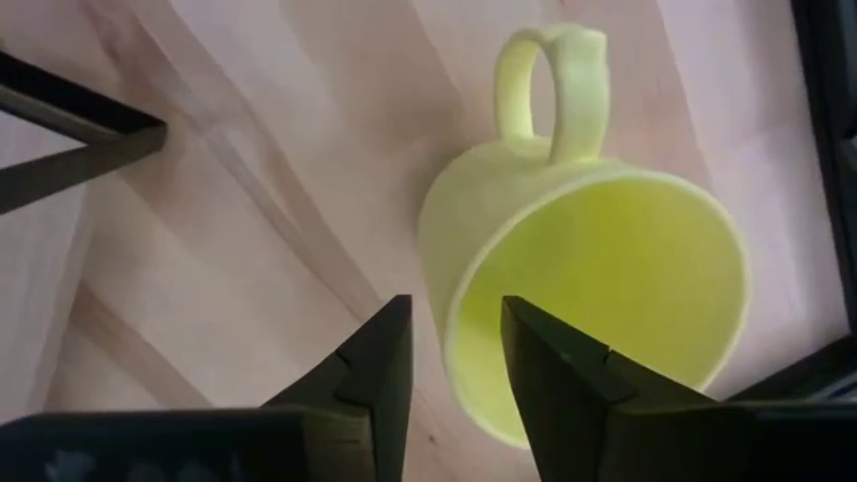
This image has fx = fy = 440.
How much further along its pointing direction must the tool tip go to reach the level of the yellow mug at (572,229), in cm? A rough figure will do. Along the gripper's pointing direction, the yellow mug at (572,229) lies ahead of the fingertips by 7 cm.
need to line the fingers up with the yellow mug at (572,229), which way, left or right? With respect to the fingers, the yellow mug at (572,229) is located on the right.
